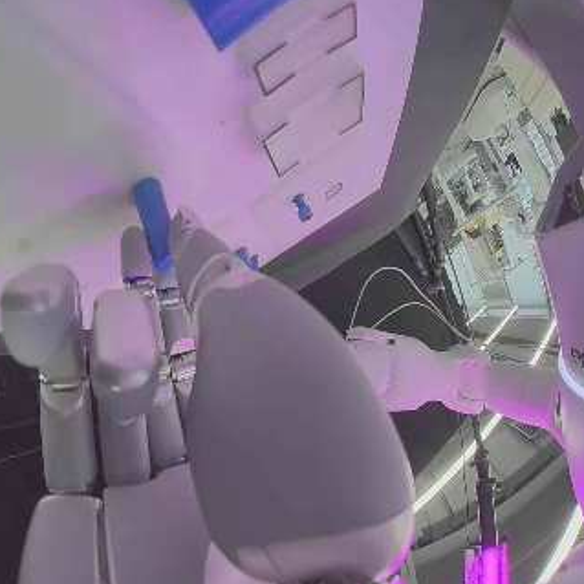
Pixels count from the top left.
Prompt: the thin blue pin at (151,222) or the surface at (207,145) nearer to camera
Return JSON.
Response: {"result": "thin blue pin at (151,222)"}

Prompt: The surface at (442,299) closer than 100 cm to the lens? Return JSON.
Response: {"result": true}

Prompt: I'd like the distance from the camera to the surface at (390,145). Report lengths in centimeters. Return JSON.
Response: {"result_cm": 26.2}

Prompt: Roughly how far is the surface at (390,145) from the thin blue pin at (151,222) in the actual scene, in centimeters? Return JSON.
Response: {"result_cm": 26.2}

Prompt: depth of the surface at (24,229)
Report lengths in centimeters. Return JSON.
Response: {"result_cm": 8.1}

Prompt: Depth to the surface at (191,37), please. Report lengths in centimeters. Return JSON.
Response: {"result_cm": 7.6}

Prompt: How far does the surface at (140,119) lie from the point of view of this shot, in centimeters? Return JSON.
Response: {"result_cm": 9.1}

